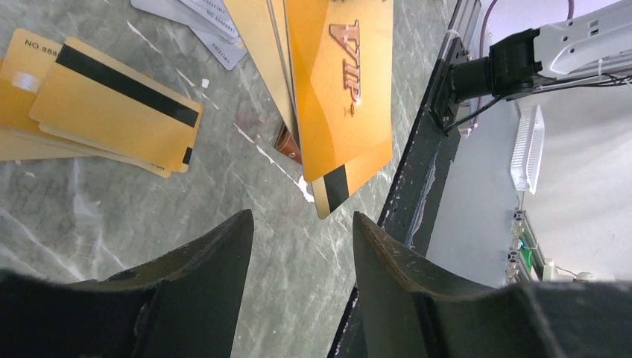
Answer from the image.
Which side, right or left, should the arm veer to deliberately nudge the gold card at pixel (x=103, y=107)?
left
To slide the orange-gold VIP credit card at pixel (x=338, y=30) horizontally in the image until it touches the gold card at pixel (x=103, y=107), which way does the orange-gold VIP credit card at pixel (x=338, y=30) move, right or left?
left
